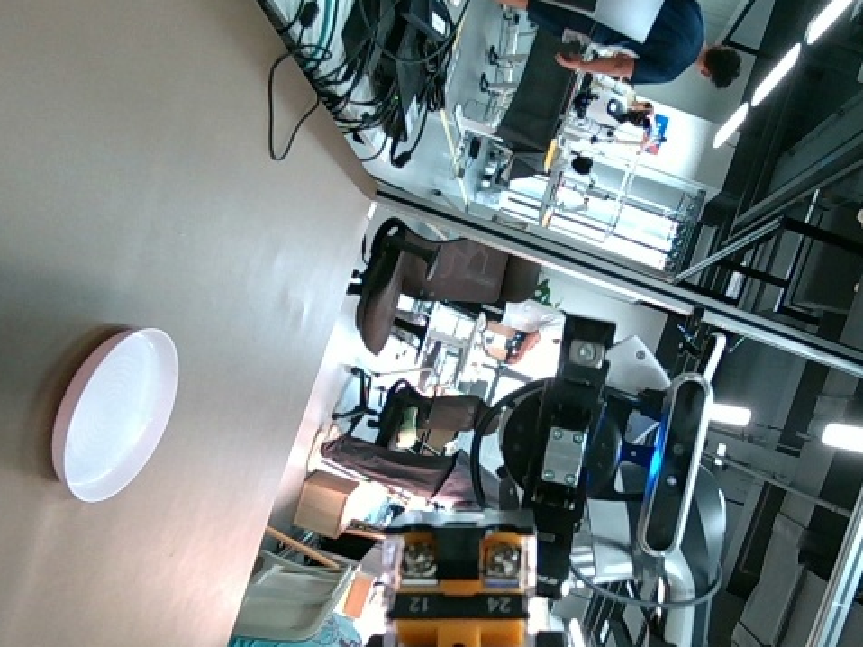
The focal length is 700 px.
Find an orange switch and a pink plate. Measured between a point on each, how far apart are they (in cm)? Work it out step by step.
Orange switch: pixel (454, 611), depth ~ 13.6 cm
Pink plate: pixel (112, 413), depth ~ 68.5 cm
Gap in the image plane ~ 38.5 cm
Depth gap = 68.5 - 13.6 = 54.9 cm
Straight-line distance = sqrt(gap in the image plane**2 + depth gap**2) = sqrt(38.5**2 + 54.9**2) = 67.1 cm
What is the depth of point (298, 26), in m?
0.814
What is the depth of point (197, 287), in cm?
77.9
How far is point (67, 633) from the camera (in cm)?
74.8
